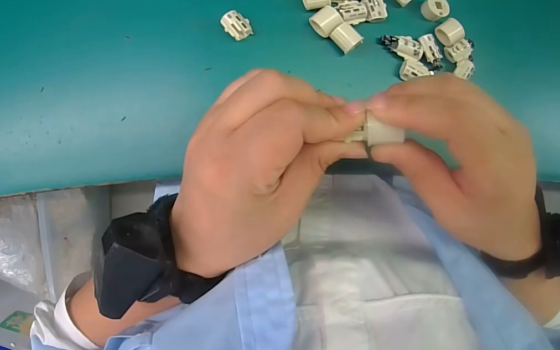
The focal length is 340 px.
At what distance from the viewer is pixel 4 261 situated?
631 millimetres

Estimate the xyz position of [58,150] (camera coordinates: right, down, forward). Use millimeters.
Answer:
(-191, -29, 252)

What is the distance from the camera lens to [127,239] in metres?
0.15

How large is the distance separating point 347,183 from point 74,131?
0.814 feet

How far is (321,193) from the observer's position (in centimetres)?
30.5

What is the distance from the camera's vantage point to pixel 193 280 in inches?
7.58

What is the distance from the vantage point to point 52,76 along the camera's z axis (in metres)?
0.24

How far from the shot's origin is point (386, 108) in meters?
0.15

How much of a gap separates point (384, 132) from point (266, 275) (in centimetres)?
9.5

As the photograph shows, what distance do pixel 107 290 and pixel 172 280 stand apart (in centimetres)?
3.9

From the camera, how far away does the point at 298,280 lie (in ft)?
0.59

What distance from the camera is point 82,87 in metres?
0.25

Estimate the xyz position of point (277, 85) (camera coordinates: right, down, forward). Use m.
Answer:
(0.000, -0.039, 0.146)

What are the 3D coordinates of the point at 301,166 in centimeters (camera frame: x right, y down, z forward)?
(1.0, -0.4, 16.8)

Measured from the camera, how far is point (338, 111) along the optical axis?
154mm
